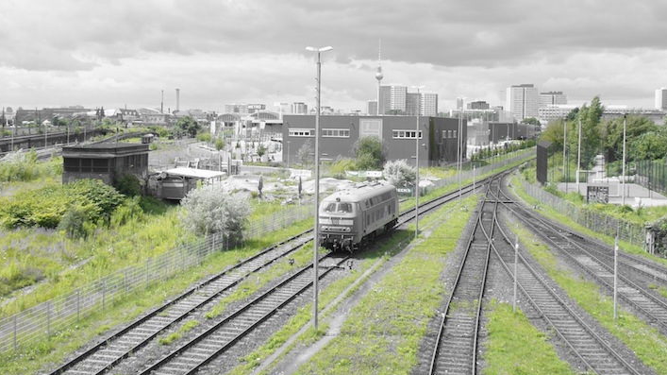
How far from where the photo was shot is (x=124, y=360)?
57.0ft

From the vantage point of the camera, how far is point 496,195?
2803 inches

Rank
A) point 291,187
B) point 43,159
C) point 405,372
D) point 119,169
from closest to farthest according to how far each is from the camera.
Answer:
point 405,372
point 119,169
point 291,187
point 43,159

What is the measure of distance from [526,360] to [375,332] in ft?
14.9

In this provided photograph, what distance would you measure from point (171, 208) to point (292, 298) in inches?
955

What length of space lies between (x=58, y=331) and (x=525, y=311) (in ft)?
53.8

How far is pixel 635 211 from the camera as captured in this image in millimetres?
51508

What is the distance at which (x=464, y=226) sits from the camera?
46160mm

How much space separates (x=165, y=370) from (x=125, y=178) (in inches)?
1186

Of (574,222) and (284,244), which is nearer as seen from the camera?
(284,244)

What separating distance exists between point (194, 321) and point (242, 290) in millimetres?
4314

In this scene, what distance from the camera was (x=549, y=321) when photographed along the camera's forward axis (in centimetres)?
2258

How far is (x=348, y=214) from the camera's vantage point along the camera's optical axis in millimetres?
32317

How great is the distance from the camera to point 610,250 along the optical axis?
39.0 metres

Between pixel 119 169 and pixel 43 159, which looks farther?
pixel 43 159

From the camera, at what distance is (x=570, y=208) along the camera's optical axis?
54927 millimetres

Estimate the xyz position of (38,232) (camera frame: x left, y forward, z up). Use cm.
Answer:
(1720, 3533, -265)

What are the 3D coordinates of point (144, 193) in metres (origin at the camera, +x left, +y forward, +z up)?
(14.85, 48.08, -0.45)

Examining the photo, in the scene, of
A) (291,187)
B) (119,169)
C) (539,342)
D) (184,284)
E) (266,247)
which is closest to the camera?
(539,342)

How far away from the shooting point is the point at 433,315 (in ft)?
74.3

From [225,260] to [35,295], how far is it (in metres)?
9.19

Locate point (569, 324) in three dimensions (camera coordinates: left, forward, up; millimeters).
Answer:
(-8008, 22379, -4638)

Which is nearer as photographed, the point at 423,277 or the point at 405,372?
the point at 405,372
